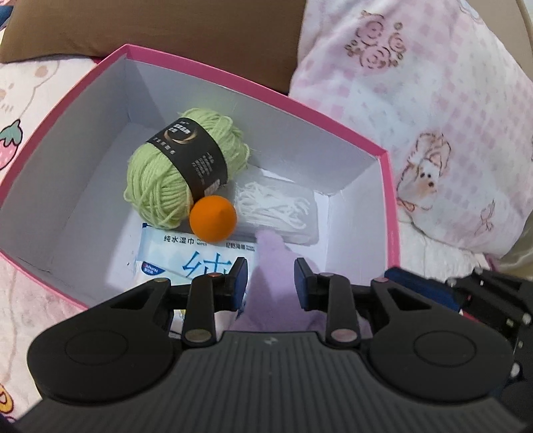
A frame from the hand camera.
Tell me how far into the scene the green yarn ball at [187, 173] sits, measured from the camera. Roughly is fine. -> Around 19 centimetres
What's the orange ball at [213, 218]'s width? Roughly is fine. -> Around 4 centimetres
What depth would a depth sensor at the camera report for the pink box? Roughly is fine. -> Around 22 centimetres
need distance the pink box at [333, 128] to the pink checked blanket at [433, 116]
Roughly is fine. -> Around 16 centimetres
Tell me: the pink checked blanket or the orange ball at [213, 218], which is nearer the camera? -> The orange ball
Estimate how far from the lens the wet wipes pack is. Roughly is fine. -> Around 21 centimetres
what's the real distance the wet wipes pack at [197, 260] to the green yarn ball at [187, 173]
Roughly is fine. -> Around 7 centimetres
